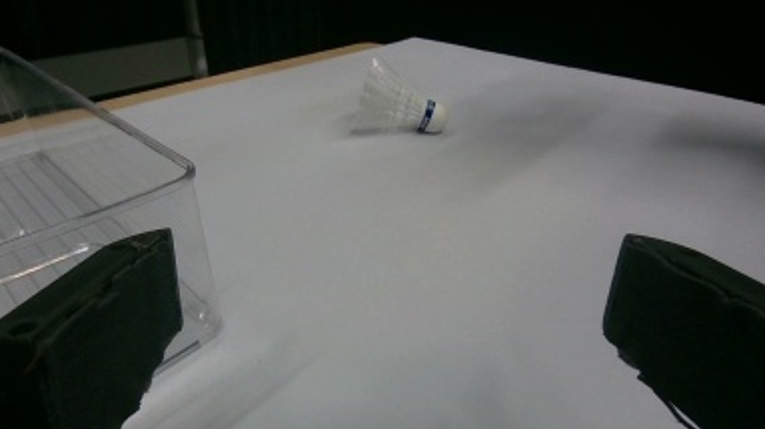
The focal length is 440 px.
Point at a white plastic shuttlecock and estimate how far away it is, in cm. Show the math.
Position in the image: (394, 106)
Opposite edges: (364, 90), (446, 114)
Apparent span = sqrt((446 - 364)^2 + (114 - 90)^2) = 85 px
Physical span ≈ 7.4 cm
Distance from the camera = focal length * physical span / apparent span = 440 * 7.4 / 85 = 38.3 cm
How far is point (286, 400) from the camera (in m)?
0.166
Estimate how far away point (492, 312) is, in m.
0.207
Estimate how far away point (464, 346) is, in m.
0.190
